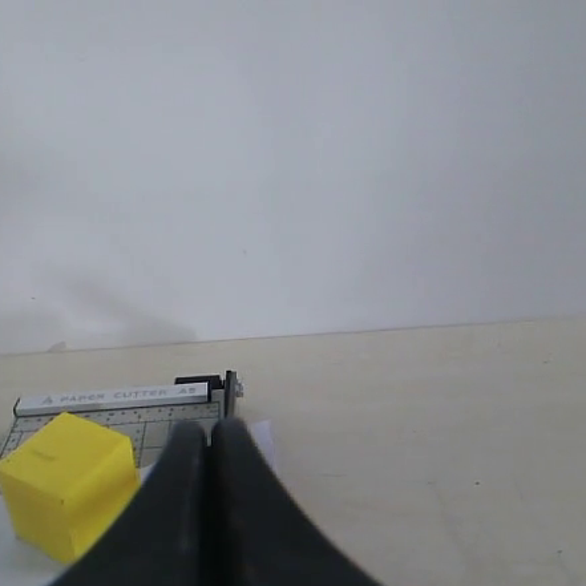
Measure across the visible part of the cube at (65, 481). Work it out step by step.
Actual span ≈ 9.2 cm
Opposite edges: (17, 535), (111, 431)
Span in pixels = √((111 - 17)² + (535 - 431)²) = 140 px
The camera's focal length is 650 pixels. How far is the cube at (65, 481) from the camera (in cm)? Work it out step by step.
Distance = focal length × actual span / span in pixels = 650 × 9.2 / 140 = 42.7 cm
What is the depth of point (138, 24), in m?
0.552
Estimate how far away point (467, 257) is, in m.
0.636
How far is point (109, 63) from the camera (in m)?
0.569
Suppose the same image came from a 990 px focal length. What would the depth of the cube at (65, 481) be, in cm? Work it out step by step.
Distance = focal length × actual span / span in pixels = 990 × 9.2 / 140 = 65.1 cm
